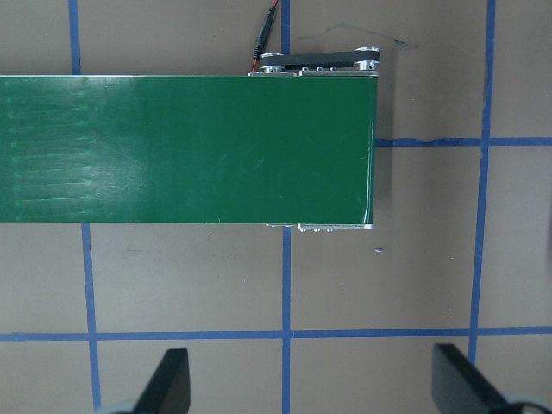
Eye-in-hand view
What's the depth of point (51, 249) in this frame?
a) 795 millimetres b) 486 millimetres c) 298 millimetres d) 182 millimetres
b
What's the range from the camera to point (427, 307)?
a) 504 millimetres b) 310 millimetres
a
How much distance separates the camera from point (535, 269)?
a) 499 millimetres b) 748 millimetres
a
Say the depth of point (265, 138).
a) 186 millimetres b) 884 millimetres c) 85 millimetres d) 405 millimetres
d
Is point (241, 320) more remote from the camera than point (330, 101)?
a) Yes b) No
a
